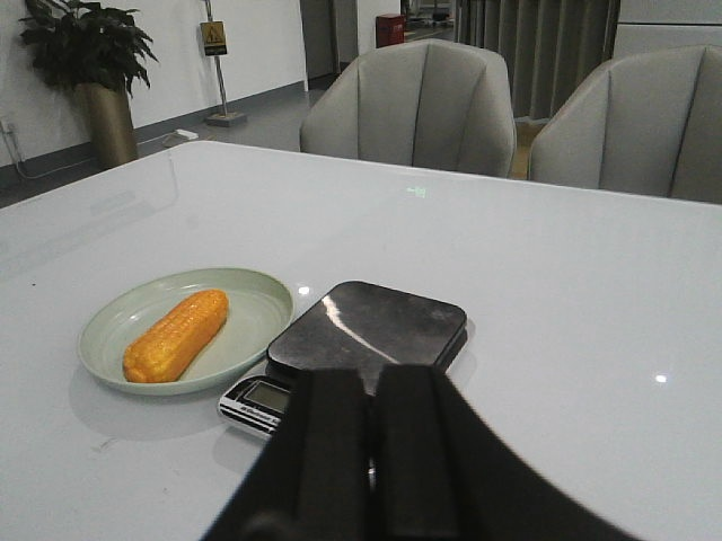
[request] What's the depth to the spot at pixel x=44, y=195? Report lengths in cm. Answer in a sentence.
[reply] The spot at pixel x=44, y=195 lies at roughly 95.5 cm from the camera.
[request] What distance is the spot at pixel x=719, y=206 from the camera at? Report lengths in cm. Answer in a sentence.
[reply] The spot at pixel x=719, y=206 lies at roughly 77.0 cm from the camera.
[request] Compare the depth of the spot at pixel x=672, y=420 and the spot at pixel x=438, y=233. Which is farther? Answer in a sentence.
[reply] Between the spot at pixel x=672, y=420 and the spot at pixel x=438, y=233, the greater distance from the camera belongs to the spot at pixel x=438, y=233.
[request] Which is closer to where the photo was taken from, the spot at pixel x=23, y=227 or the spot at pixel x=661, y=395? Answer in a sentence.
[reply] Of the spot at pixel x=661, y=395 and the spot at pixel x=23, y=227, the one nearer the lens is the spot at pixel x=661, y=395.
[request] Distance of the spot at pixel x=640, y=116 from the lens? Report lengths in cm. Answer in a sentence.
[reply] In this image, the depth of the spot at pixel x=640, y=116 is roughly 105.0 cm.
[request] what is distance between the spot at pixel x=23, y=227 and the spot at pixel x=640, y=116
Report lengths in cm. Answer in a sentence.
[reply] The Euclidean distance from the spot at pixel x=23, y=227 to the spot at pixel x=640, y=116 measures 107.2 cm.
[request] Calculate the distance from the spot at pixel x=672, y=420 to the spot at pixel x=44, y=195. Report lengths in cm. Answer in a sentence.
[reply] The real-world distance between the spot at pixel x=672, y=420 and the spot at pixel x=44, y=195 is approximately 96.4 cm.
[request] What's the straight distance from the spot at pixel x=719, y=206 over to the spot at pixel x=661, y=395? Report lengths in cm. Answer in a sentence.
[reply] The Euclidean distance from the spot at pixel x=719, y=206 to the spot at pixel x=661, y=395 measures 44.6 cm.
